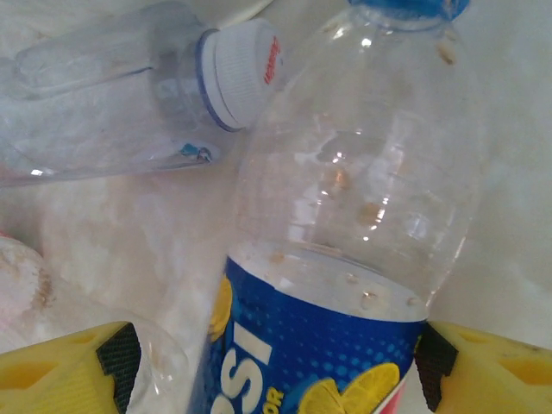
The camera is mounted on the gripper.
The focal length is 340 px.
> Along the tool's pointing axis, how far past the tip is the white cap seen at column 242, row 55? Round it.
5 cm
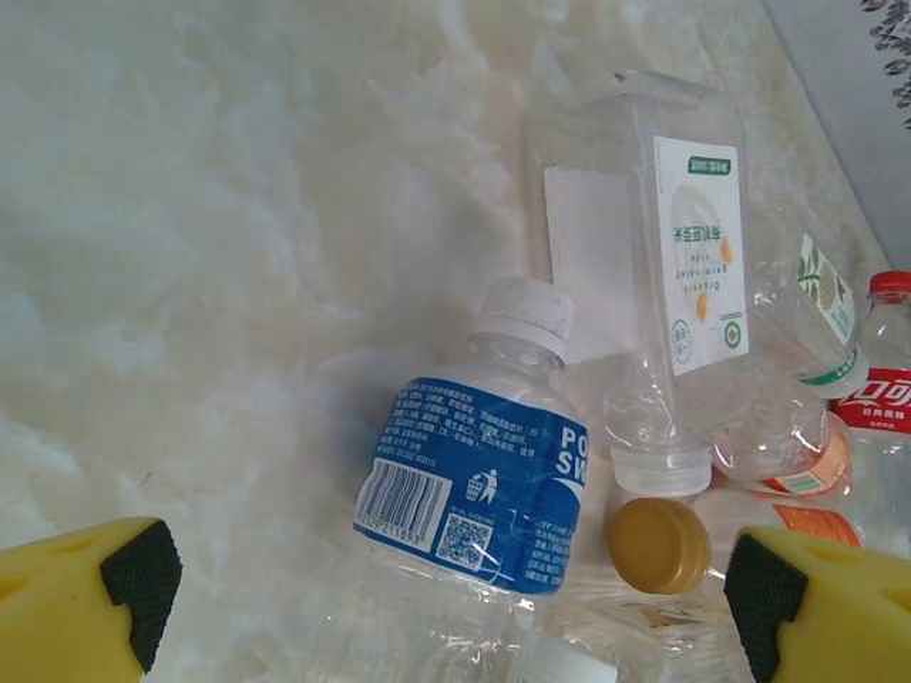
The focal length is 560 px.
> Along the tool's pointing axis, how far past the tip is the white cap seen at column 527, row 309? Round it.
9 cm
